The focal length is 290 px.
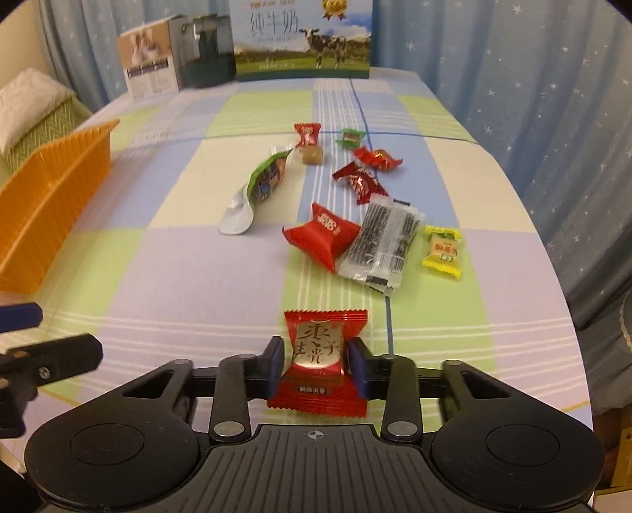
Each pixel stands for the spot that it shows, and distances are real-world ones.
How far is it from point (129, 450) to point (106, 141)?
0.40 meters

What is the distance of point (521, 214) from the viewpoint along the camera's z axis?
25.8 centimetres

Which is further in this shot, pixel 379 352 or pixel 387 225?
pixel 387 225

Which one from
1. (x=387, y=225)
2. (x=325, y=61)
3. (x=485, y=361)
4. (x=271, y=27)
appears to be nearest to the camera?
(x=485, y=361)

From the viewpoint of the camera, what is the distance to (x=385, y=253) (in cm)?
20.0

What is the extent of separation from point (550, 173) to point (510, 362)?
35.74 inches

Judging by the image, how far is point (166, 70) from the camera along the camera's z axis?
47.1 cm

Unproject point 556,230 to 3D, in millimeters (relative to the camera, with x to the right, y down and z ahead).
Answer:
(851, -150, 778)

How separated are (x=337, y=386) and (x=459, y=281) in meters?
0.14

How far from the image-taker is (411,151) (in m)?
0.32

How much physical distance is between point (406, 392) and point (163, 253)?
23.0cm

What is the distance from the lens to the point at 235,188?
284 millimetres

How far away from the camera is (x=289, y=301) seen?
0.20m

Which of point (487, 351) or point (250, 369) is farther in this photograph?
point (487, 351)

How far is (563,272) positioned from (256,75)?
1.15 m

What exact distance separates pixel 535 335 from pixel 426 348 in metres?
0.10

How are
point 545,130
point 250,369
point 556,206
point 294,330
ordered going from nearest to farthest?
point 250,369, point 294,330, point 545,130, point 556,206

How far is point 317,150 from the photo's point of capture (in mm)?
302

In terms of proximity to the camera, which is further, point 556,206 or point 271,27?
point 556,206

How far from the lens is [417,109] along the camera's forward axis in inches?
15.97

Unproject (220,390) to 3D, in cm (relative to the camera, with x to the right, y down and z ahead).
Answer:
(-2.6, 3.2, 7.3)

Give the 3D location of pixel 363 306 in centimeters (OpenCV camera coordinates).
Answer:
(3.4, 2.3, 20.1)

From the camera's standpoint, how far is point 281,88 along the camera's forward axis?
0.47 meters
